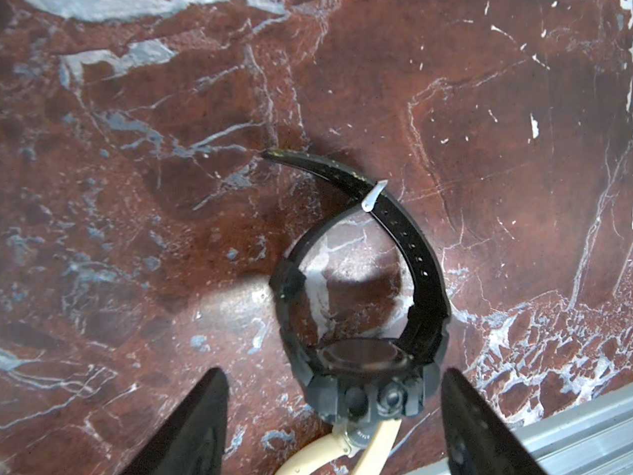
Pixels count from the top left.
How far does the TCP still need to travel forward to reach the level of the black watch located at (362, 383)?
0.6 inches
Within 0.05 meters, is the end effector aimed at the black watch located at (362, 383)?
Yes
